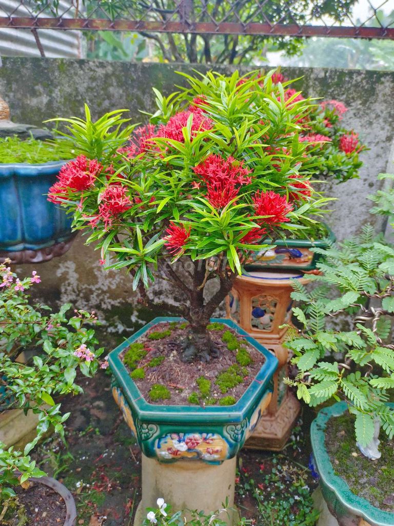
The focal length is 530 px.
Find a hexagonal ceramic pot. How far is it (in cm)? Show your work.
Position in the image: (192, 419)
Opposite edges: (123, 412), (261, 412)
Span in the image = 261 - 123 = 138 px
True span: about 29.8 cm
Distance from the camera = focal length * true span / span in the image = 530 * 29.8 / 138 = 114.4 cm
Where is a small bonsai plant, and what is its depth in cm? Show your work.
Position in the image: (192, 189)
Opposite edges: (101, 255), (307, 107)
Span in the image = sqrt((307 - 101)^2 + (255 - 107)^2) = 254 px
True span: about 49.6 cm
Distance from the camera = focal length * true span / span in the image = 530 * 49.6 / 254 = 103.5 cm
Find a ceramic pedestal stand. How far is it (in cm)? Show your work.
Position in the image: (264, 325)
Opposite edges: (261, 271), (277, 450)
Span in the image = sqrt((277 - 261)^2 + (450 - 271)^2) = 180 px
True span: about 52.6 cm
Distance from the camera = focal length * true span / span in the image = 530 * 52.6 / 180 = 154.9 cm
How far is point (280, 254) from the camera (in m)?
1.44
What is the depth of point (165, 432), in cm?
112.6
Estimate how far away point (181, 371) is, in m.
1.24
